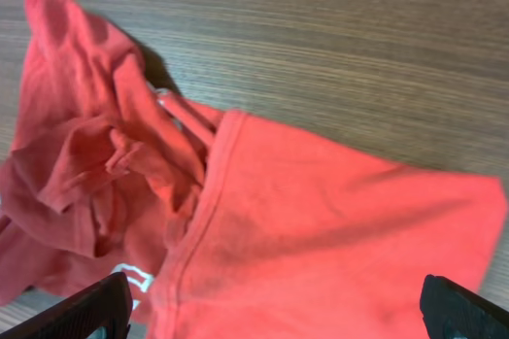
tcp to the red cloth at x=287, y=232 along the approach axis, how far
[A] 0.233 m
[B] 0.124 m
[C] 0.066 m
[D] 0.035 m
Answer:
[B] 0.124 m
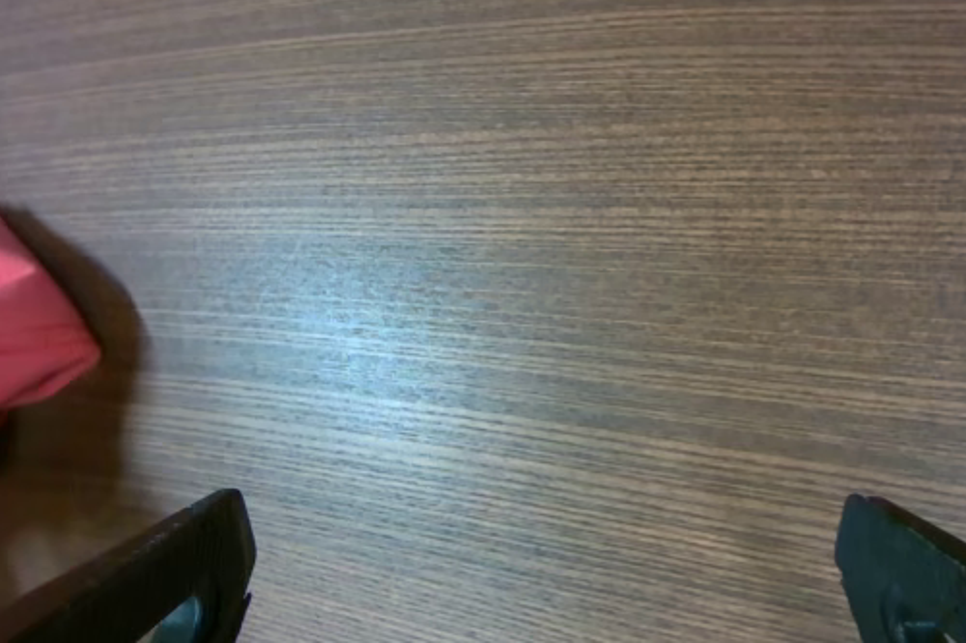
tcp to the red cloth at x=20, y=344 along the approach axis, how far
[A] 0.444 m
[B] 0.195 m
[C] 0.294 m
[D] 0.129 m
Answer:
[D] 0.129 m
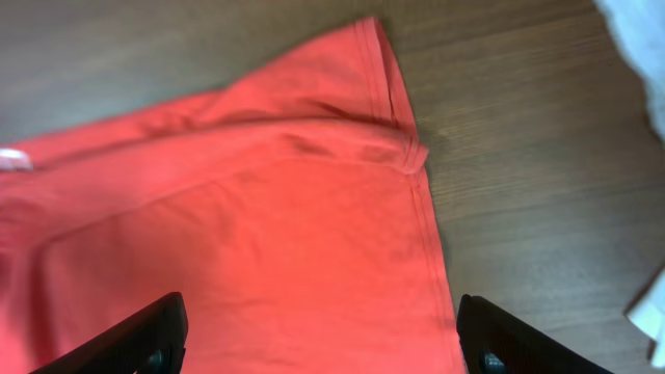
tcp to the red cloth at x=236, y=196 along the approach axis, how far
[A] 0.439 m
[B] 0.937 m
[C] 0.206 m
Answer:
[C] 0.206 m
